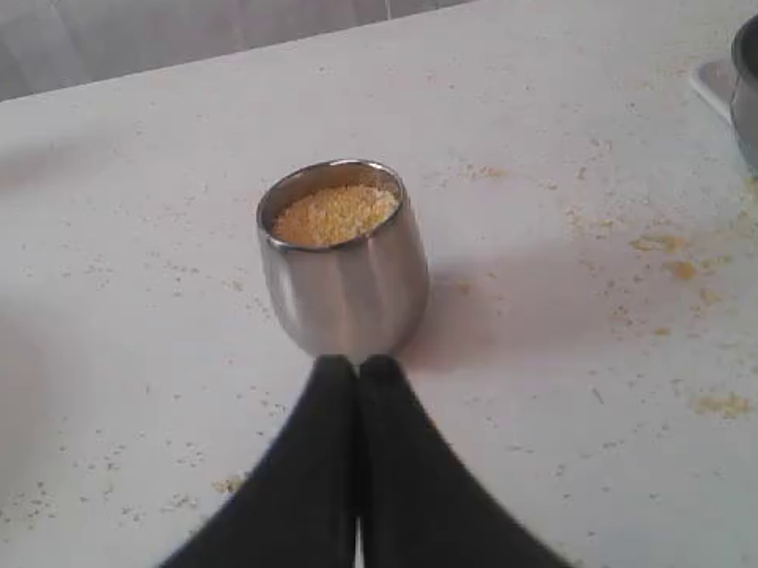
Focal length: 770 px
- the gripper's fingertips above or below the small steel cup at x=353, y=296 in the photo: below
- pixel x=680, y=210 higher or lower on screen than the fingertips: higher
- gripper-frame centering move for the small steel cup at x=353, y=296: 0.1 centimeters to the right, 7.4 centimeters down
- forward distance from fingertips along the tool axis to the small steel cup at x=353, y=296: 18.3 centimeters
